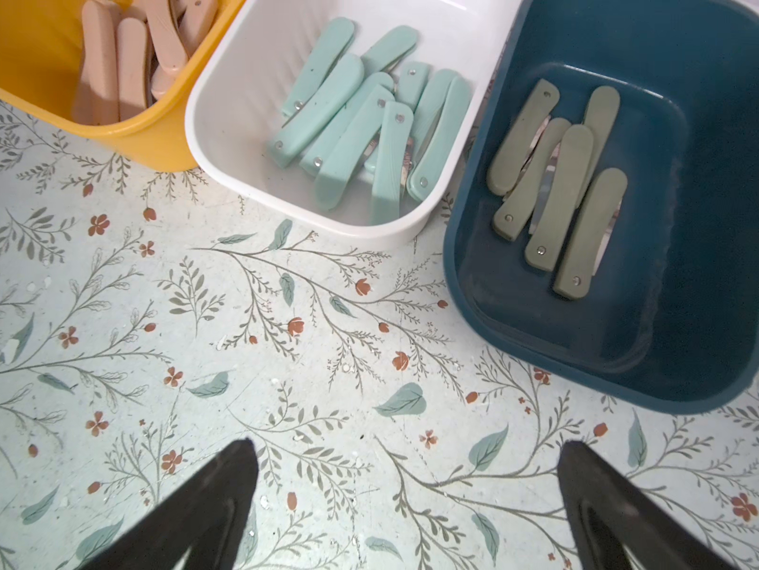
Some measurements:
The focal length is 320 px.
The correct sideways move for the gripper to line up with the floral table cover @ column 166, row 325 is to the left.
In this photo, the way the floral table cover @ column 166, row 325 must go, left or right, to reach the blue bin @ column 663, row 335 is right.
